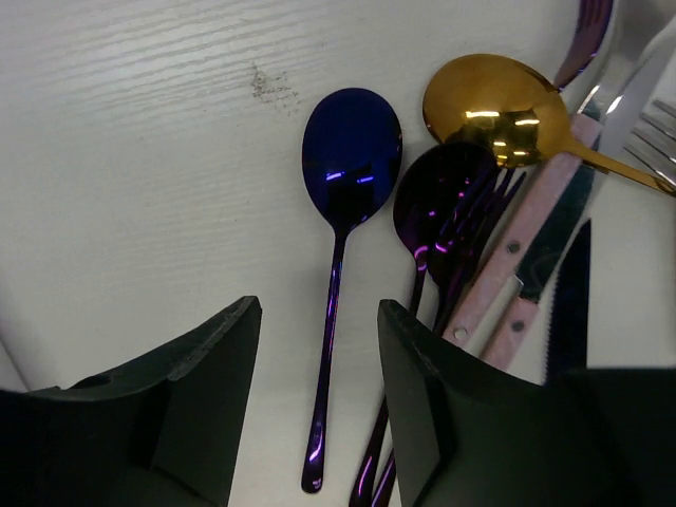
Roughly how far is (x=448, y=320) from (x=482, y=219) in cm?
5.1

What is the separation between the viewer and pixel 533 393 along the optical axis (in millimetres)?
41

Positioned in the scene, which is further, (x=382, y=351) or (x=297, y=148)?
(x=297, y=148)

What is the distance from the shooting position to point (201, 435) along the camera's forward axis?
8.8 centimetres

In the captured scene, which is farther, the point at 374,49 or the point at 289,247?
the point at 289,247

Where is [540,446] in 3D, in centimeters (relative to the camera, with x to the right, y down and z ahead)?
(2.1, 1.9, 4.1)

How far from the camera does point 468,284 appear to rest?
0.608 ft

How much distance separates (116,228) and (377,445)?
165 mm

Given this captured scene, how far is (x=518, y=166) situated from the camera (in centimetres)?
16.0

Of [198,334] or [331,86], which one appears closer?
[198,334]

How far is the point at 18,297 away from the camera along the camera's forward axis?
0.189 m

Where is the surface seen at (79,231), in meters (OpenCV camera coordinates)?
(-0.111, -0.012, 0.179)

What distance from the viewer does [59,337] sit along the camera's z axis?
0.196 m

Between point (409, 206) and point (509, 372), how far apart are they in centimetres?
10.4

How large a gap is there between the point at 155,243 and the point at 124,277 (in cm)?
2.3

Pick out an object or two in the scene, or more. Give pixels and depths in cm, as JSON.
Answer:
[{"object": "gold spoon", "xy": [491, 106], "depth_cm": 15.6}, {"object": "purple spoon", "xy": [444, 206], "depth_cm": 15.9}, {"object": "dark blue spoon", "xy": [351, 143], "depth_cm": 15.9}]

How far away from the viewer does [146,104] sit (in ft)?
0.535

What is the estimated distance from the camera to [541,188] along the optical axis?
16.8cm
